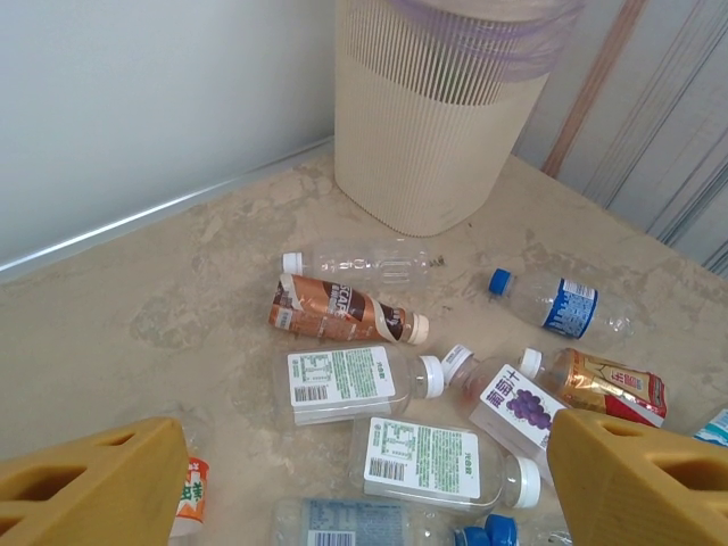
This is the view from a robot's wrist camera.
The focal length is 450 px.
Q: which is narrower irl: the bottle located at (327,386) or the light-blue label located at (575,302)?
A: the light-blue label
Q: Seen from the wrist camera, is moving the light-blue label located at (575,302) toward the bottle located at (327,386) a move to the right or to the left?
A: left
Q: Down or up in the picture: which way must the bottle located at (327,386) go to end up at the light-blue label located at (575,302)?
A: up
